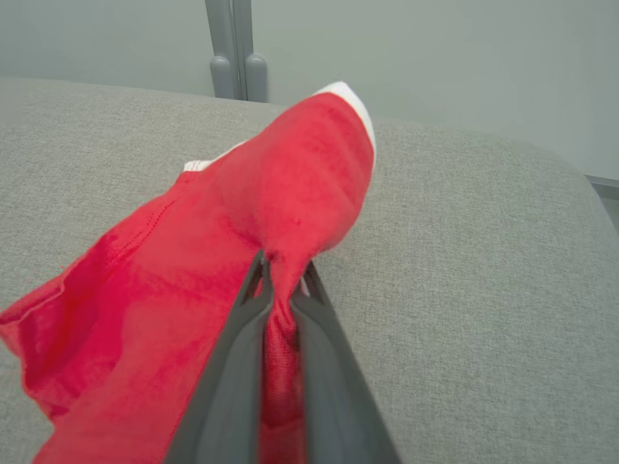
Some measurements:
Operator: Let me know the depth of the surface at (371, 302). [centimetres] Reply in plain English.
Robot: From the viewpoint of this photo, the surface at (371, 302) is 22.0 cm away.
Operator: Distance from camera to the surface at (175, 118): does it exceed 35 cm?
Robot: no
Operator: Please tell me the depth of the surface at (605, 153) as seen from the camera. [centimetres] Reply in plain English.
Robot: Seen from the camera, the surface at (605, 153) lies at a depth of 66.1 cm.
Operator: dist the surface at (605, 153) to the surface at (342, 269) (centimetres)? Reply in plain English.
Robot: From the surface at (605, 153) to the surface at (342, 269) it is 72.3 cm.
